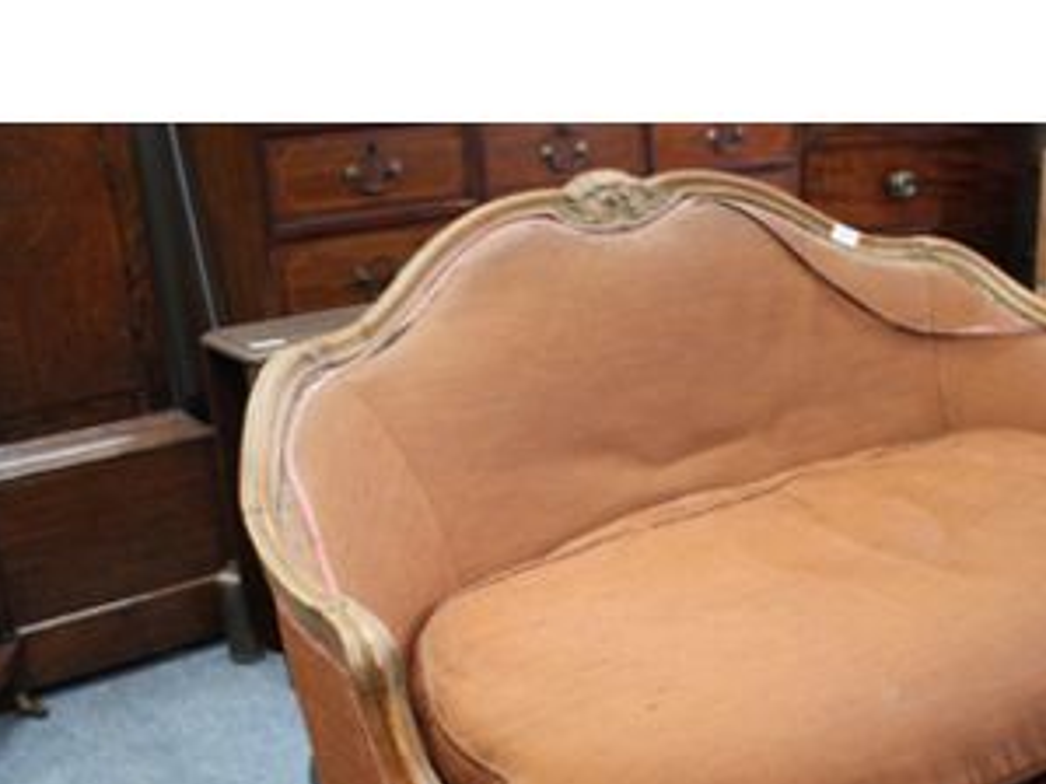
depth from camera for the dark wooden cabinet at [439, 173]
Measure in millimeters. around 3328 millimeters
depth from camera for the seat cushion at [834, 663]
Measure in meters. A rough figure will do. around 2.18 meters
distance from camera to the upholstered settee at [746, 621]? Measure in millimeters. around 2258 millimeters
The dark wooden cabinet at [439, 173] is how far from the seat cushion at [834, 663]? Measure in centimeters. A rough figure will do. around 147 centimeters
